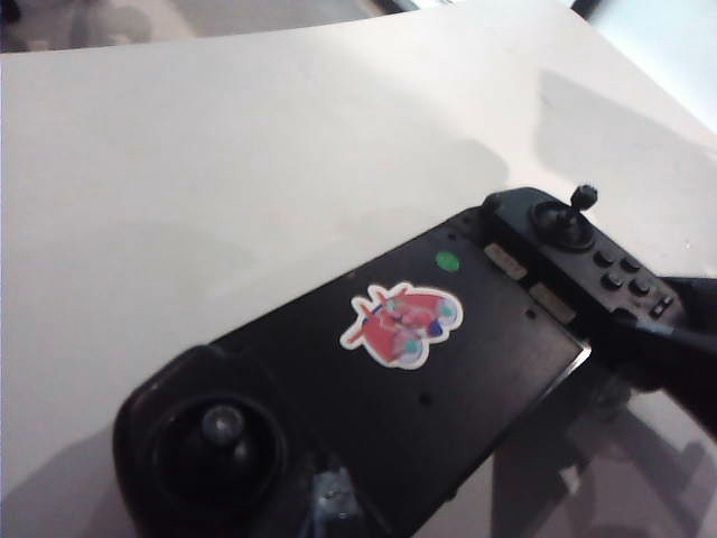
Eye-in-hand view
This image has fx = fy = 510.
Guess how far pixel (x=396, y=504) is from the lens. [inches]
about 5.7 in
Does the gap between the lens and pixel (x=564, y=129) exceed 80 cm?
nope
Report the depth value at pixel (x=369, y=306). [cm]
about 18.3 cm
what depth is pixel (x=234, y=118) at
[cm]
about 25.4 cm
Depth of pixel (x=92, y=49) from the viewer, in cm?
about 24.8 cm
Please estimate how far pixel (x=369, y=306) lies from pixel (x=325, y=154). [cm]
about 11.0 cm
